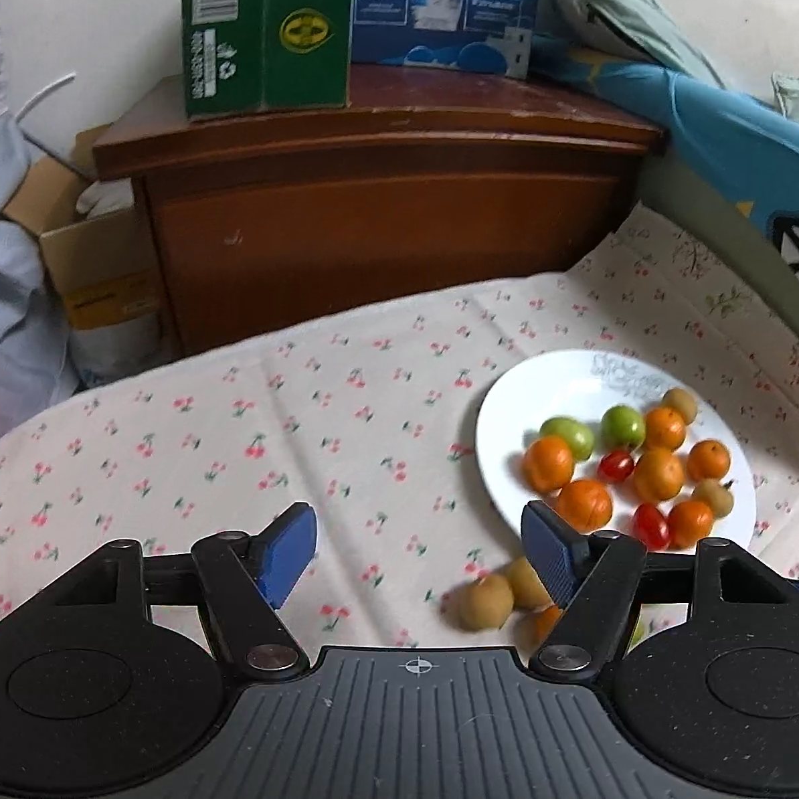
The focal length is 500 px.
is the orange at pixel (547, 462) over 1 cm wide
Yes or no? yes
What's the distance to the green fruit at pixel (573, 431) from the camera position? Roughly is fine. 30 cm
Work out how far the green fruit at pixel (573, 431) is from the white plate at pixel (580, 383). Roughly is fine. 7 cm
